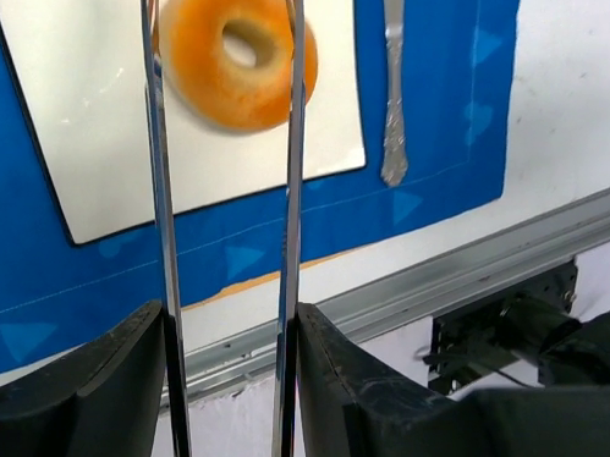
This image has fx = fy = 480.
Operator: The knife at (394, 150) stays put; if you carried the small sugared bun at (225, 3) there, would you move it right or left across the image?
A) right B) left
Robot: A
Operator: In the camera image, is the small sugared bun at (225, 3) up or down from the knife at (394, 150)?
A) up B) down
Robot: A
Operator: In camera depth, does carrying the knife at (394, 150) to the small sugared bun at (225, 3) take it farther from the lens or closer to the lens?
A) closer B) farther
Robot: A
